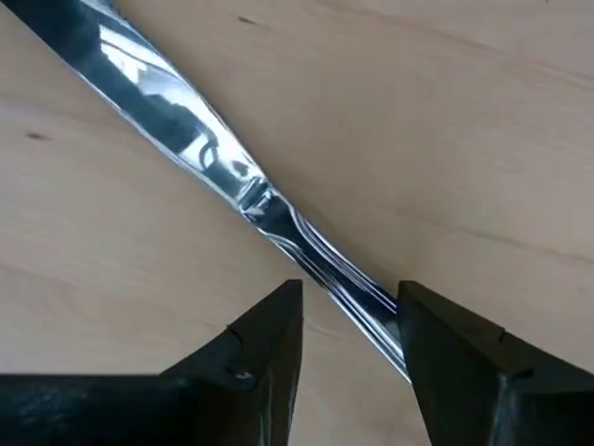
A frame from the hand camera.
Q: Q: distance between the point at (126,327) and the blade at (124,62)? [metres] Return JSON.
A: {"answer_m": 0.074}
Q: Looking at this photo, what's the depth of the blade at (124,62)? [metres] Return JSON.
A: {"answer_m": 0.104}
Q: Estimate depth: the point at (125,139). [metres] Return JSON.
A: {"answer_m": 0.110}
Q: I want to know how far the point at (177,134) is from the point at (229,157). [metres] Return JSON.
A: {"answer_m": 0.015}
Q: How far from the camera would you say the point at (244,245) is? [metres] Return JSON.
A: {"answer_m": 0.113}
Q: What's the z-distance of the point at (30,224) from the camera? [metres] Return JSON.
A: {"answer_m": 0.115}
